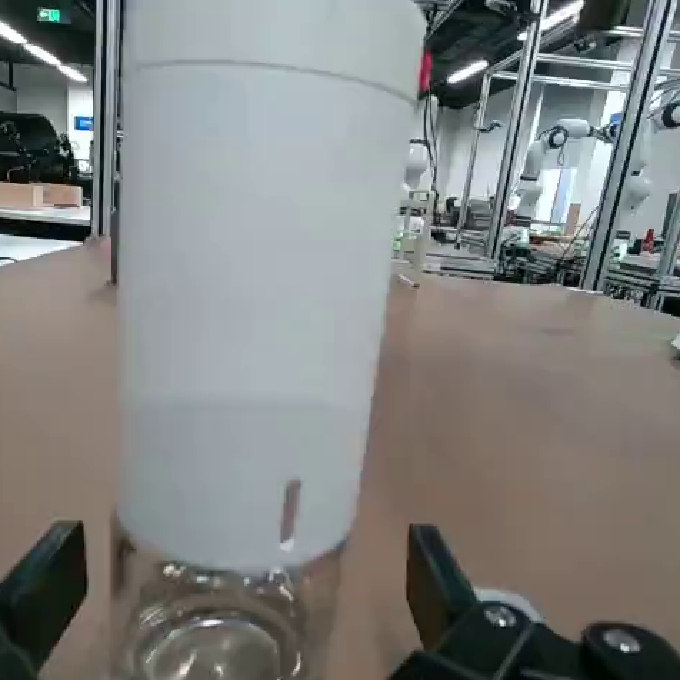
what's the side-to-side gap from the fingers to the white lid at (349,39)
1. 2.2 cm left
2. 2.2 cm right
2.
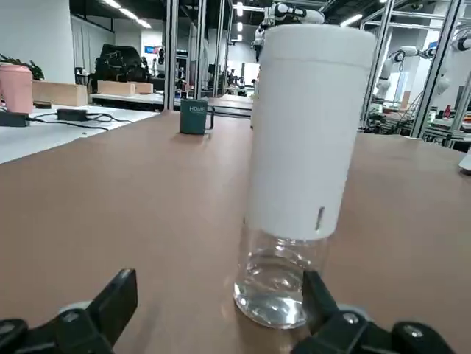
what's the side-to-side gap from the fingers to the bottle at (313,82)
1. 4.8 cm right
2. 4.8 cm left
1.
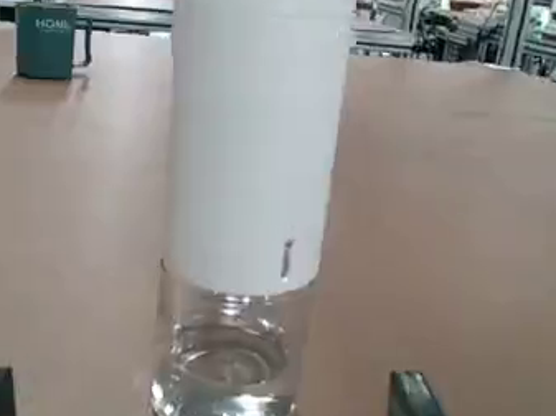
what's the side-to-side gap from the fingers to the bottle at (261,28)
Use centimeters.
1.4 cm right
